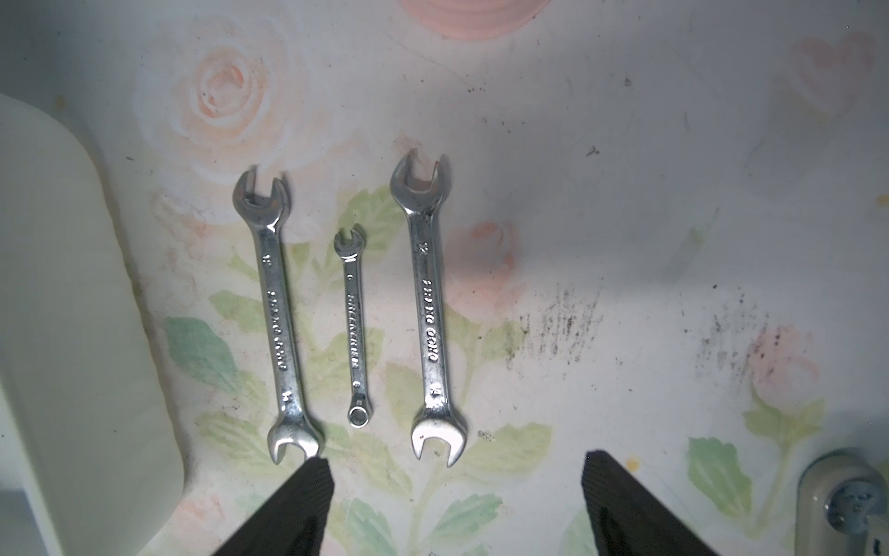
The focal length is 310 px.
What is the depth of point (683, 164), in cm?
14.8
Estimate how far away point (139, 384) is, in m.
0.15
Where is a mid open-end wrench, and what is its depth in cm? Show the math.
Location: (350, 249)
Edge pixels: (349, 240), (357, 427)
Span in pixels = √((357 − 349)² + (427 − 240)²) = 187 px
Real span ≈ 9.5 cm
Depth = focal length × real span / span in pixels = 310 × 9.5 / 187 = 15.7 cm
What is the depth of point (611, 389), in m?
0.16
